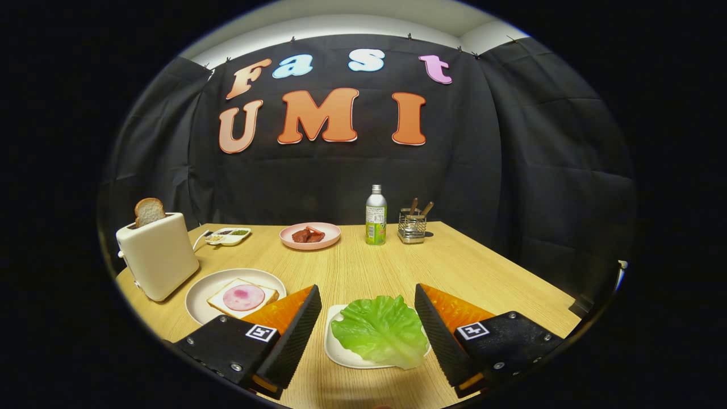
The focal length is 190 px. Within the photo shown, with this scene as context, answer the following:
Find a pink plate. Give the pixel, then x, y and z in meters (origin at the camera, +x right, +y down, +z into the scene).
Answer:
[309, 236], at (-0.190, 0.089, 0.582)

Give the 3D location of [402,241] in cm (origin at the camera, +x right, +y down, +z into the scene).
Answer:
(11.1, 10.9, 58.7)

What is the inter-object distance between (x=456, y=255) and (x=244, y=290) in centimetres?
51.7

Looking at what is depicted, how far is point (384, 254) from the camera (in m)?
0.497

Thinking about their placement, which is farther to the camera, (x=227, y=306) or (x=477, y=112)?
(x=477, y=112)

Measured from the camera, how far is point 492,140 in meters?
0.721

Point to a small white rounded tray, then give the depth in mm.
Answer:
(336,346), 176 mm

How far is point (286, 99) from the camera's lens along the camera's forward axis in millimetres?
678

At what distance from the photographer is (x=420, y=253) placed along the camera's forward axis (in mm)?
500

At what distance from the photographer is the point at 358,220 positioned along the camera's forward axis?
87.1 centimetres

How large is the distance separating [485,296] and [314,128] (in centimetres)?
90.6

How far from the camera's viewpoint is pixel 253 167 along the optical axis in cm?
77.9

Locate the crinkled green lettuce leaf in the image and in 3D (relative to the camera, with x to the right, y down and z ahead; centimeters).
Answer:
(381, 330), at (1.9, 18.4, 20.4)

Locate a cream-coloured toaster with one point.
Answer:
(159, 258)

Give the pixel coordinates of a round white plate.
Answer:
(199, 295)

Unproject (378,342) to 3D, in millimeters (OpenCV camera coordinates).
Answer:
(13, 188, 179)

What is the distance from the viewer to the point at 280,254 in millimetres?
473

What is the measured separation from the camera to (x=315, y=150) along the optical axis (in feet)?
2.533

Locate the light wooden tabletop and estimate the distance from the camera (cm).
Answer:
(454, 267), 40.7 cm

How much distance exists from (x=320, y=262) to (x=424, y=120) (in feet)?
2.643

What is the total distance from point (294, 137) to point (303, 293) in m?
0.829

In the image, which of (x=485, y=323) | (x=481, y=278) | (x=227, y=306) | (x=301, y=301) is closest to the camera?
(x=485, y=323)

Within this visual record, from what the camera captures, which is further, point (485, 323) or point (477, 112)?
point (477, 112)
